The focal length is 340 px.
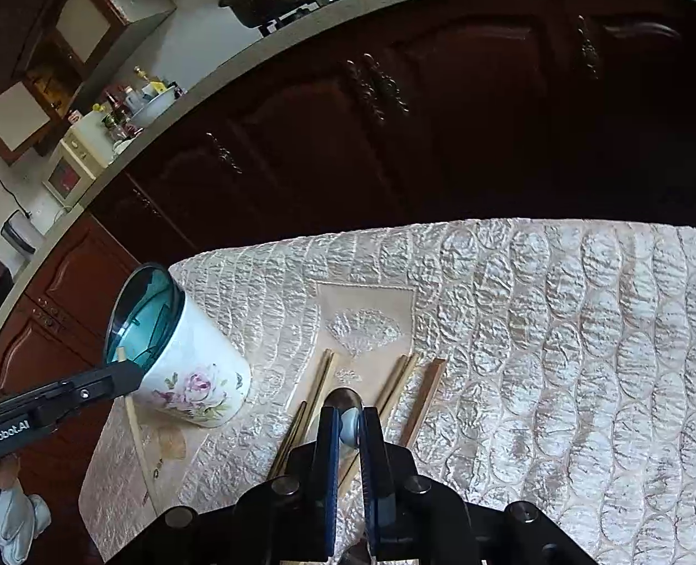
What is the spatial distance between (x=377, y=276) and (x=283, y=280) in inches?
4.34

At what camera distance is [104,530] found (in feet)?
0.85

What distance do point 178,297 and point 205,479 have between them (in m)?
0.17

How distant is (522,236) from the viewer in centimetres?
22.7

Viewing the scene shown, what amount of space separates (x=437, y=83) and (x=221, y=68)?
43.4cm

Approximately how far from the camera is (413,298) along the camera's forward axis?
270 millimetres

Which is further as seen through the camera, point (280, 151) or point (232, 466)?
point (280, 151)

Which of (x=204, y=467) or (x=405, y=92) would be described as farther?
(x=405, y=92)

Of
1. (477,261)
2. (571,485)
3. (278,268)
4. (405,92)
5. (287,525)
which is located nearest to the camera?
(287,525)

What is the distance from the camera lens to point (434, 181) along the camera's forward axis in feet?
2.38

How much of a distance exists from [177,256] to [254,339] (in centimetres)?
100.0

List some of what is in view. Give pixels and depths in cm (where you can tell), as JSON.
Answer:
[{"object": "metal spoon", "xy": [343, 397]}, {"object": "quilted cream cloth", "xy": [560, 354], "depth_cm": 19.8}]

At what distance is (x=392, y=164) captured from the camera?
2.375 feet

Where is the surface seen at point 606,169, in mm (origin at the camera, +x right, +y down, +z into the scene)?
(539, -263, 545)

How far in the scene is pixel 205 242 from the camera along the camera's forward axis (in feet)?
3.57

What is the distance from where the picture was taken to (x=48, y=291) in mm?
895

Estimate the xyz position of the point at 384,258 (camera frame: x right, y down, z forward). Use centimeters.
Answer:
(3.1, -2.0, 28.8)

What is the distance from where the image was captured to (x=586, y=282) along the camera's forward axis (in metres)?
0.20
